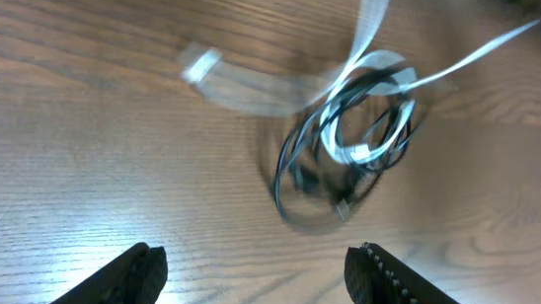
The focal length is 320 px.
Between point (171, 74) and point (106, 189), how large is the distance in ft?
0.356

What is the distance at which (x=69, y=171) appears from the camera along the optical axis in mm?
238

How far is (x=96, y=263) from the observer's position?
0.252 metres

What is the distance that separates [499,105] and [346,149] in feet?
1.071

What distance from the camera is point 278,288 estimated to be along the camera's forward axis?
340 mm

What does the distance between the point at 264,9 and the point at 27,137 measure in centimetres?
23.0

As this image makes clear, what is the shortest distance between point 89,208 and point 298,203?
0.199m

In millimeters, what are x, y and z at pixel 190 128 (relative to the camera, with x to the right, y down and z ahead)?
(-71, -21, 282)

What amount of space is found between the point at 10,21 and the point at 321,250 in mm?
347

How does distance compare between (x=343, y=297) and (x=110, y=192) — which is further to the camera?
(x=343, y=297)

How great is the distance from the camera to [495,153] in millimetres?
526

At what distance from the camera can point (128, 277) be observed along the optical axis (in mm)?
78

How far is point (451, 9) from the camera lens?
1.474 feet

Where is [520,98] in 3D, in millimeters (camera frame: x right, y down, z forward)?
(424, -91, 554)

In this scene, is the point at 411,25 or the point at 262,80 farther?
the point at 411,25

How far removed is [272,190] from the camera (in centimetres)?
32.8

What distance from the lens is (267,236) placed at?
1.077 feet

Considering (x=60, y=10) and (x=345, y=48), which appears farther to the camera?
(x=345, y=48)

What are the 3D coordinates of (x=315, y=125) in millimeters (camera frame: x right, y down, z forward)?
(48, -28, 348)

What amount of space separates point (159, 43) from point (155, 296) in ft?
0.724

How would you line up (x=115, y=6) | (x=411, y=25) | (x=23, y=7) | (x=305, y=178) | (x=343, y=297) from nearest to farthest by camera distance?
(x=23, y=7) < (x=115, y=6) < (x=305, y=178) < (x=343, y=297) < (x=411, y=25)

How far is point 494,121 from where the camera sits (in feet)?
1.706

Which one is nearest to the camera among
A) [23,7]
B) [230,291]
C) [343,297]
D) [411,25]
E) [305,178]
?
[23,7]
